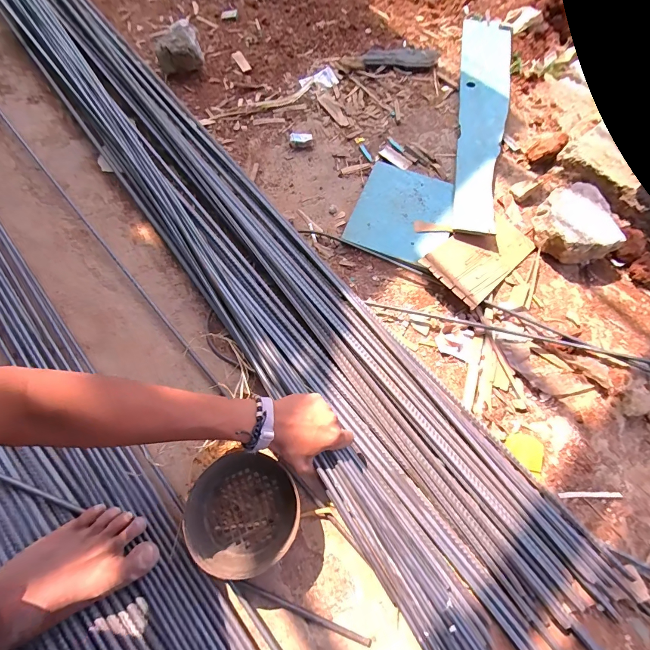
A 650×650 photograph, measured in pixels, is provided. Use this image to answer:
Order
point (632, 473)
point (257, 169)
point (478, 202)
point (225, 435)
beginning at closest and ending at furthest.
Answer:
point (225, 435) → point (632, 473) → point (478, 202) → point (257, 169)

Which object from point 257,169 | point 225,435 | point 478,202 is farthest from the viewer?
point 257,169

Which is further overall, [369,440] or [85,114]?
[85,114]

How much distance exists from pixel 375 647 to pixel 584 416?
0.457m

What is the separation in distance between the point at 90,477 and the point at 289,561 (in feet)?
0.982

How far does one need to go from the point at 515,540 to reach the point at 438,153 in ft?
2.467

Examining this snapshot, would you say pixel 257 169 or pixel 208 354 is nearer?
pixel 208 354

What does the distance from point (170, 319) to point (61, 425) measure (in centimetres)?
30.9

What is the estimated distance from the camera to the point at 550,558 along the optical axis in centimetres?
45.8

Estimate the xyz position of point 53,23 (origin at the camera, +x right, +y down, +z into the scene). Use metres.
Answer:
(-0.596, -0.661, 0.744)

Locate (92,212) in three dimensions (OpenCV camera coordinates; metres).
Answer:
(-0.459, -0.222, 0.670)

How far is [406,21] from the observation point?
3.163 feet

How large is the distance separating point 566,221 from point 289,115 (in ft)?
2.112

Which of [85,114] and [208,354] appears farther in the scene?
[85,114]

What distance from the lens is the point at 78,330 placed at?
1.893 feet

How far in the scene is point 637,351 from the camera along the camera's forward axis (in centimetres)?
59.5

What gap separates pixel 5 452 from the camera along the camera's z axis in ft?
1.484

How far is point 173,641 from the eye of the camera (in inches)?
16.42

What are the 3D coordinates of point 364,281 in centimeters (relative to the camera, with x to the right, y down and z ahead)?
(7.6, -8.3, 65.6)

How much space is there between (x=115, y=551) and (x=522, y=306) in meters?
0.735

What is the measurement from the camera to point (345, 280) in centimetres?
65.9

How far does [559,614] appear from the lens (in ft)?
1.427

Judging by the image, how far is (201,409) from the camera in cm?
38.3
